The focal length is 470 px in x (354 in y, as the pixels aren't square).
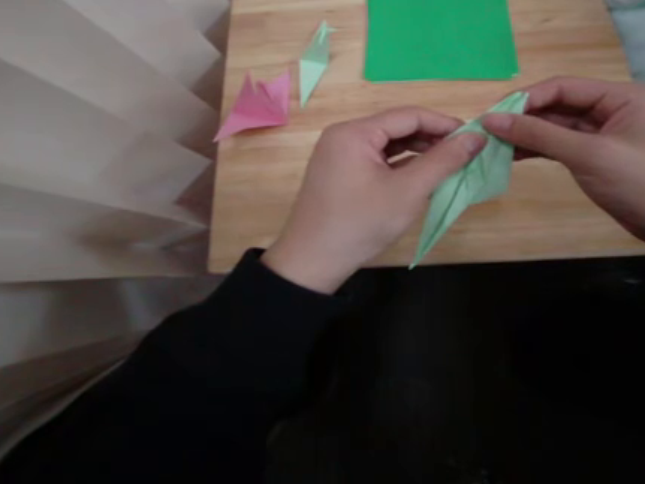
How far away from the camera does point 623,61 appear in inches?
14.97

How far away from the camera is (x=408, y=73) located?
16.70 inches

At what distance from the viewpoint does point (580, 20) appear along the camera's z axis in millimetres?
394

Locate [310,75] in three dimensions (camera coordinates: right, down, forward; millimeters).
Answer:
(-15, -215, 441)

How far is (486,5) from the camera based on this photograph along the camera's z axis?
1.328ft

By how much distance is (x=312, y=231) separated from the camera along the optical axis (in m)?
0.223

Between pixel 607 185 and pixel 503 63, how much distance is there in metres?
0.291

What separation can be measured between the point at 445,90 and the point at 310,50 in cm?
15.0

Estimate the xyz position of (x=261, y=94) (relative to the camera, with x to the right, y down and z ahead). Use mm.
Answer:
(-58, -175, 414)

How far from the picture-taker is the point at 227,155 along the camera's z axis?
446 mm

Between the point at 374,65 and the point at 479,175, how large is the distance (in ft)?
0.864

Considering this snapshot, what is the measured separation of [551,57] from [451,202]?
297 mm

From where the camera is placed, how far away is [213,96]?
19.32 inches

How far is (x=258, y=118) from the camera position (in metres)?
0.430

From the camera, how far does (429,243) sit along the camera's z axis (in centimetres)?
26.2

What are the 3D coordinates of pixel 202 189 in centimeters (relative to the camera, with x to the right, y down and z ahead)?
(-12.0, -7.1, 49.8)
